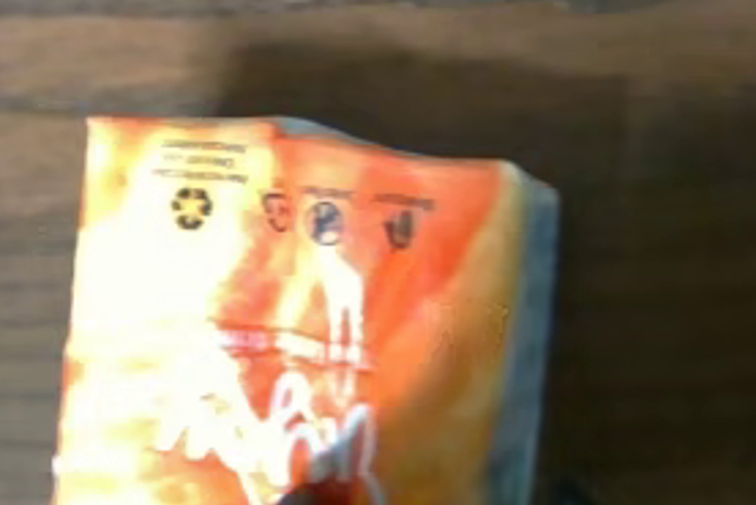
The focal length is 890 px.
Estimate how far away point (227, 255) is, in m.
0.094
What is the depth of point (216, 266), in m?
0.094
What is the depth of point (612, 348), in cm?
10.3
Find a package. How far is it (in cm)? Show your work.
Position in the image: (309, 287)
Edge pixels: (63, 417), (533, 460)
Span in the image = sqrt((533 - 63)**2 + (460 - 417)**2) = 472 px
True span ~ 5.2 cm
Distance = focal length * true span / span in the image = 890 * 5.2 / 472 = 9.8 cm
